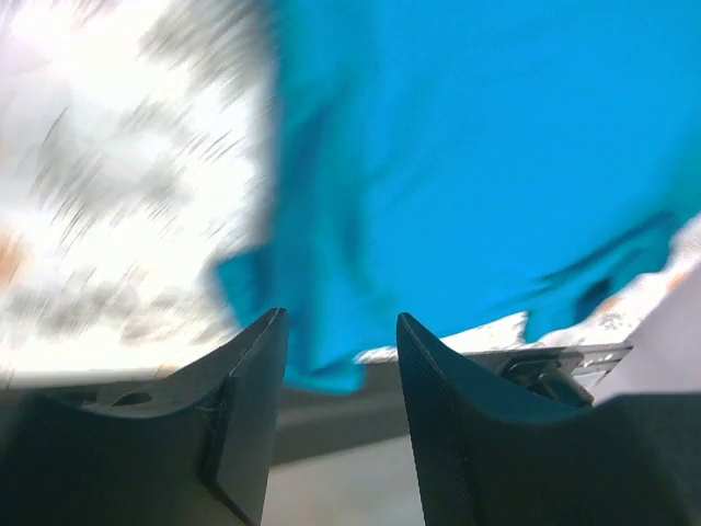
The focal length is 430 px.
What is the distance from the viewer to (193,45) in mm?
141

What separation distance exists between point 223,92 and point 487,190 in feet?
0.57

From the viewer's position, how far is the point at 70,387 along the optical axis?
0.668 feet

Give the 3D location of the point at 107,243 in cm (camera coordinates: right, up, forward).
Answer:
(-9.3, 0.9, 16.9)

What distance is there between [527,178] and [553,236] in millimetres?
91

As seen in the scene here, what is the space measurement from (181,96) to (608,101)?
0.26 m

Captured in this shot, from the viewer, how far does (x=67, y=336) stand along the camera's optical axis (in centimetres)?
18.5

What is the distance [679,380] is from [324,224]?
2.404 feet

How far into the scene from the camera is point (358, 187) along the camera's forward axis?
0.698ft

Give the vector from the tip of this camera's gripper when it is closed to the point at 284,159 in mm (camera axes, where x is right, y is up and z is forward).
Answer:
(-23, 64, 34)

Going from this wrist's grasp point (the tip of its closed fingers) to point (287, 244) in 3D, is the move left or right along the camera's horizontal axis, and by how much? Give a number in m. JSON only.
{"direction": "left", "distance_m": 0.026}

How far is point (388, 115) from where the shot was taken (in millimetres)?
195

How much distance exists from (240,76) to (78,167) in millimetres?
65

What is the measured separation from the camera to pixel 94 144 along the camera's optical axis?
0.476 feet

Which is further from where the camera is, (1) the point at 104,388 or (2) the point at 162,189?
(1) the point at 104,388

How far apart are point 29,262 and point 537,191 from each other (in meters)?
0.29

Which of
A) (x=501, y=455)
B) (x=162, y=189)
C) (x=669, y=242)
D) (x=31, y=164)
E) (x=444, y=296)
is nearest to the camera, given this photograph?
(x=501, y=455)

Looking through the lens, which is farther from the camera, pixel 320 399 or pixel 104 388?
pixel 320 399

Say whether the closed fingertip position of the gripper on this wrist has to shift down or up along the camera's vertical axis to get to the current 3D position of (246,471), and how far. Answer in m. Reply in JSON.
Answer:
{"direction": "down", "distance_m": 0.025}

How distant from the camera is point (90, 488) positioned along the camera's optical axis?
4.1cm

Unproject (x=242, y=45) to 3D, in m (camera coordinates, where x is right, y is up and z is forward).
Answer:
(-0.035, 0.077, 0.149)

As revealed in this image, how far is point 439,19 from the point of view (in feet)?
0.58

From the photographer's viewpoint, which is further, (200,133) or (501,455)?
(200,133)

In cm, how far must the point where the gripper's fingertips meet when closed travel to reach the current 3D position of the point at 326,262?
8.8

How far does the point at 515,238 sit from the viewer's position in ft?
1.04

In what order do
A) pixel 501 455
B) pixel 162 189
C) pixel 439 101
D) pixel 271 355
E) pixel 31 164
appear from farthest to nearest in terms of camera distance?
1. pixel 439 101
2. pixel 162 189
3. pixel 31 164
4. pixel 271 355
5. pixel 501 455

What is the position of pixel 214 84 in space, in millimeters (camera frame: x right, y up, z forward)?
(-45, 65, 152)
